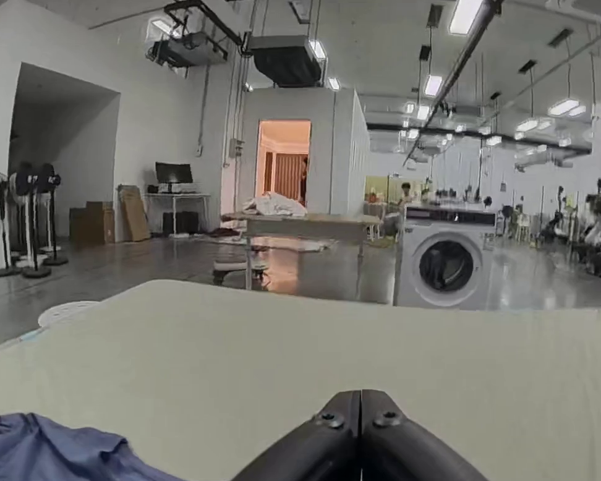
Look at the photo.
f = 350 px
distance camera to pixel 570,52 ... 19.4 feet.
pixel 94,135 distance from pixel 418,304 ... 17.7 feet.
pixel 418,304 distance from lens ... 6.9 feet.
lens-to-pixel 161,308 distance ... 2.9 feet.
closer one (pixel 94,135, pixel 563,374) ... Pixel 563,374.
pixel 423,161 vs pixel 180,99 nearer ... Pixel 180,99.
